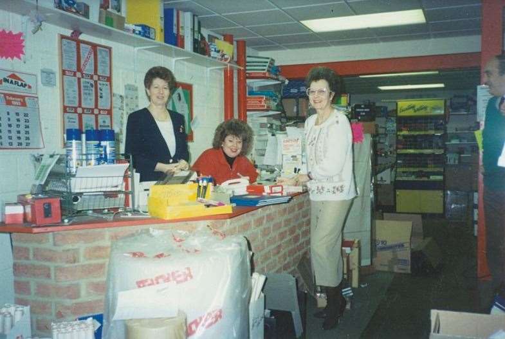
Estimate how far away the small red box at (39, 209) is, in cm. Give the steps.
Edges: (17, 200), (61, 200)
Physical size ≈ 19.5 cm
Apparent size = 61 - 17 = 44 px
Focal length ≈ 430 px
Distance from the camera = focal length × physical size / apparent size = 430 × 19.5 / 44 = 190.6 cm
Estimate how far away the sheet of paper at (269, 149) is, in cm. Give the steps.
Edges: (271, 135), (269, 165)
Physical size ≈ 32.9 cm
Apparent size = √((271 - 269)² + (165 - 135)²) = 30 px
Distance from the camera = focal length × physical size / apparent size = 430 × 32.9 / 30 = 471.6 cm
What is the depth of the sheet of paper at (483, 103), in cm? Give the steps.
Edges: (482, 84), (482, 123)
Physical size ≈ 36.0 cm
Apparent size = 123 - 84 = 39 px
Distance from the camera = focal length × physical size / apparent size = 430 × 36.0 / 39 = 396.9 cm
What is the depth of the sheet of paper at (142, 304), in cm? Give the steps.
Edges: (115, 307), (178, 302)
Physical size ≈ 23.9 cm
Apparent size = √((178 - 115)² + (307 - 302)²) = 63 px
Distance from the camera = focal length × physical size / apparent size = 430 × 23.9 / 63 = 163.1 cm
